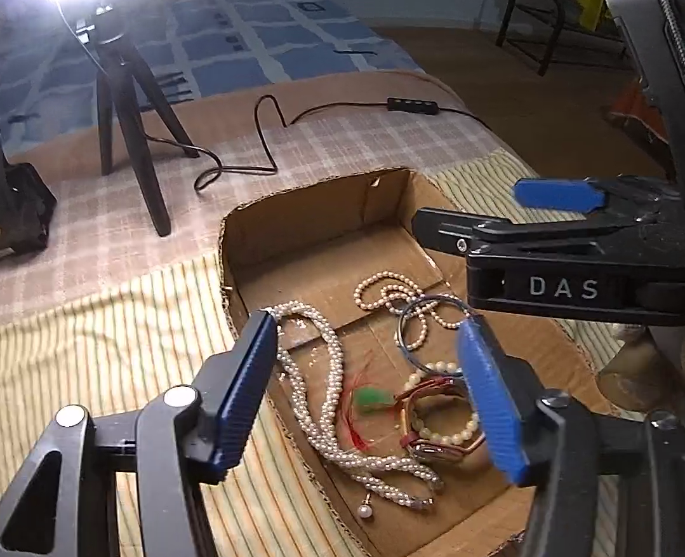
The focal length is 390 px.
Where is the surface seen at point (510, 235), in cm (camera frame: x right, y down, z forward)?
(5.6, -1.3, 12.1)

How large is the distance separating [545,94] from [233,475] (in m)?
1.691

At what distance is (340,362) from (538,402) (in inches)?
7.74

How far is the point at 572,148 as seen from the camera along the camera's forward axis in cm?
111.5

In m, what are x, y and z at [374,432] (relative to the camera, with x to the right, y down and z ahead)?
(0.020, 0.102, 0.244)

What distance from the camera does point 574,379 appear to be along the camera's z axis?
0.226m

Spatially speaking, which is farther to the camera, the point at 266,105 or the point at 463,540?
the point at 266,105

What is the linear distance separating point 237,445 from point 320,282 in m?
0.227

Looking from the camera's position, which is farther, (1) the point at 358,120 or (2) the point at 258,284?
(1) the point at 358,120

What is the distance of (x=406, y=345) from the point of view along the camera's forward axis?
0.930 feet

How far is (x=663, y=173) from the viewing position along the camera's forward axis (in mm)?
1116

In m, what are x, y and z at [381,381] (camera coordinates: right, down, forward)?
(0.027, 0.072, 0.266)

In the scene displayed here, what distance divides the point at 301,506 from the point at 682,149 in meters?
0.258

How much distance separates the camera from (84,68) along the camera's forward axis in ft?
1.753

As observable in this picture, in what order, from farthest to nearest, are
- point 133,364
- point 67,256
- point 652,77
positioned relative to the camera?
point 67,256 > point 133,364 > point 652,77

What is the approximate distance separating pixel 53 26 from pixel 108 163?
0.745 meters

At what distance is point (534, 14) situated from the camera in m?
1.358

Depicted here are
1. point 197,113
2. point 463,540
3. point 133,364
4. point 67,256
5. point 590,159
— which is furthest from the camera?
point 590,159

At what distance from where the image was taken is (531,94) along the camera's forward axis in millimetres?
1320

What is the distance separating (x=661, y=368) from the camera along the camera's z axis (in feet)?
0.384

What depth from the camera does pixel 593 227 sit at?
0.355 feet

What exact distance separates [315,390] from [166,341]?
0.115 m

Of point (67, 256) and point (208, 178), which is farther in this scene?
point (208, 178)
